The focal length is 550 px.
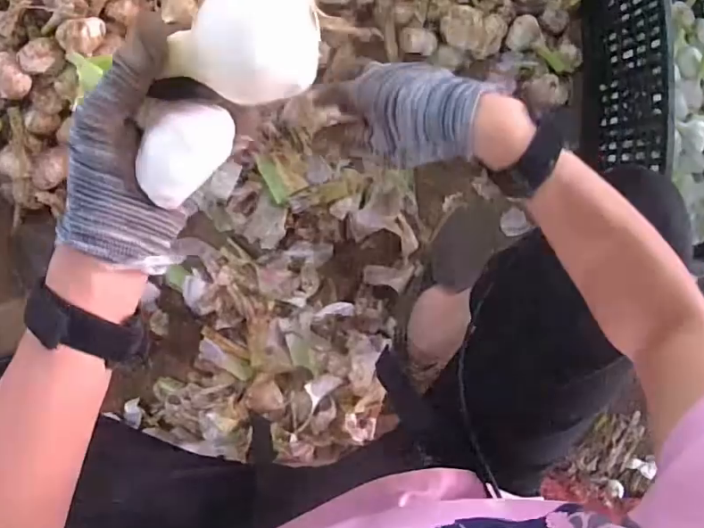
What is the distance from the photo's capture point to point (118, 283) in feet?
0.889

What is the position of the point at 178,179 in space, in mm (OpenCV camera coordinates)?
(-82, -40, 249)

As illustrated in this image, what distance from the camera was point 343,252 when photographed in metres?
0.763

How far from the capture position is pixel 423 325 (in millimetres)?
720

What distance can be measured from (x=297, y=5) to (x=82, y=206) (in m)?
0.142

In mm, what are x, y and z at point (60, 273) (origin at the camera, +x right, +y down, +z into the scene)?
(-149, 7, 255)

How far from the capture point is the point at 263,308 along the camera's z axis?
2.372 feet

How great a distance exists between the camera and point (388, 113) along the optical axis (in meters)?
0.343

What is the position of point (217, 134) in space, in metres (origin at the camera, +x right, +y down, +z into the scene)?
(-0.064, -0.063, 0.254)

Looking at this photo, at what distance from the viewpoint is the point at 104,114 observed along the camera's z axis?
0.760 ft

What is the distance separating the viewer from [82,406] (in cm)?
26.6

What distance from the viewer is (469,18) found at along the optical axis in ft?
2.143

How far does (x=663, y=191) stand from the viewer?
604 mm
